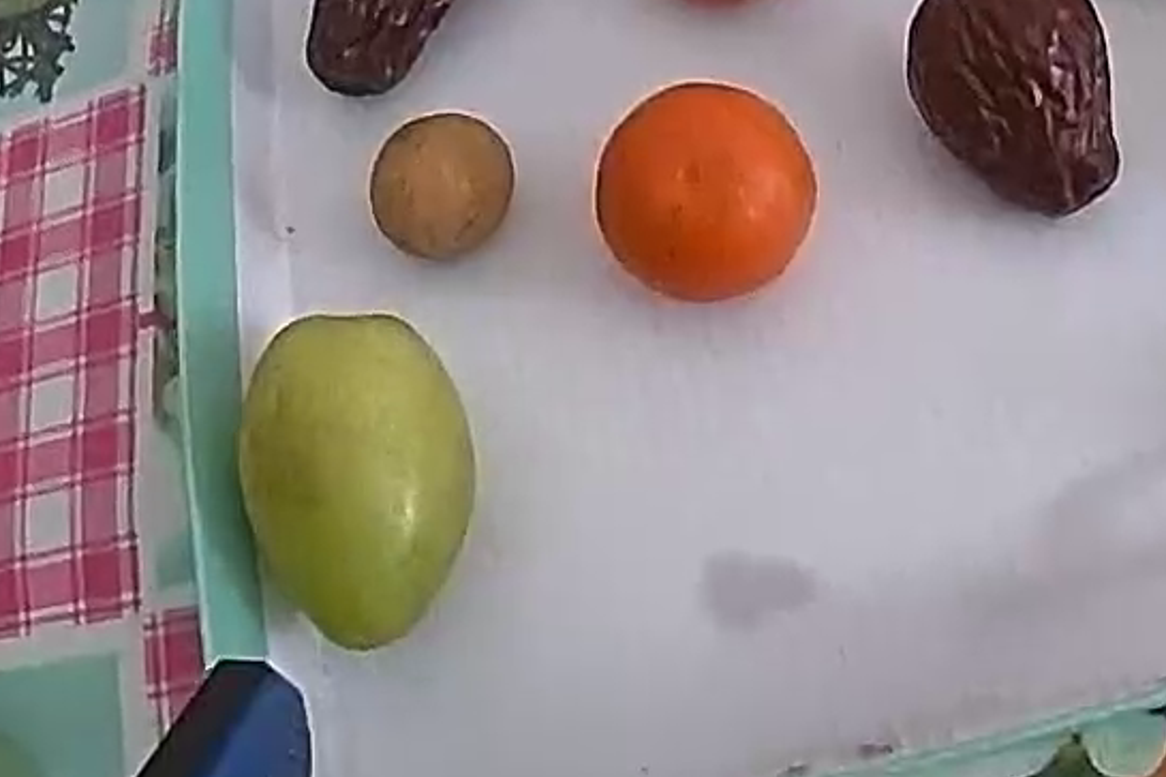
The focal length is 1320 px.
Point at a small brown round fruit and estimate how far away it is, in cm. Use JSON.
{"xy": [435, 176], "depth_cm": 22.4}
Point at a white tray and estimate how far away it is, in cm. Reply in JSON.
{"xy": [959, 484], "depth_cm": 21.1}
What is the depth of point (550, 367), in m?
0.230
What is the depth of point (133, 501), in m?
0.235
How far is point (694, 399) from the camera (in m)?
0.224
